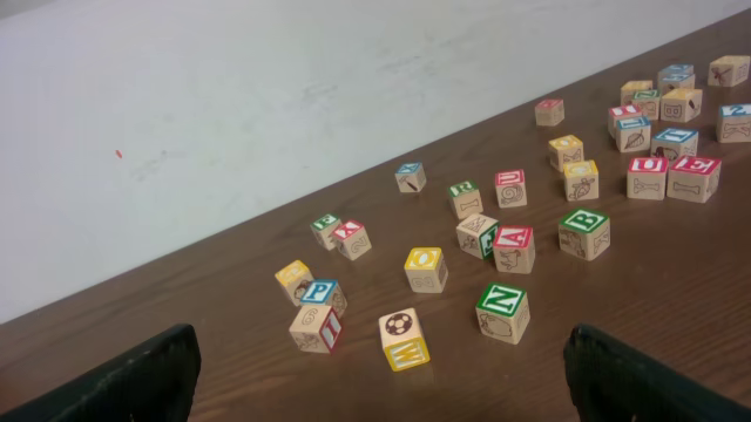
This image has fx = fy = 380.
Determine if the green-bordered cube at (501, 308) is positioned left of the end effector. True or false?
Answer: False.
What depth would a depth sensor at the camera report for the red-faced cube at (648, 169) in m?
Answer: 0.355 m.
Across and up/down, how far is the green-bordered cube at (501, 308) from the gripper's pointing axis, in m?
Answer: 0.089 m to the right; 0.111 m down.
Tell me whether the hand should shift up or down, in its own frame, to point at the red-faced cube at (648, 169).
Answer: Down.
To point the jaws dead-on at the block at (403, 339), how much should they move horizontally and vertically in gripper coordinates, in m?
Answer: 0.019 m to the right; 0.134 m down.
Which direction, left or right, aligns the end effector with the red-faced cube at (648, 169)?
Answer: Right.
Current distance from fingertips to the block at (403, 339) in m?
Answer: 0.193 m.
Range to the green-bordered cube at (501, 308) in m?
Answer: 0.274 m.
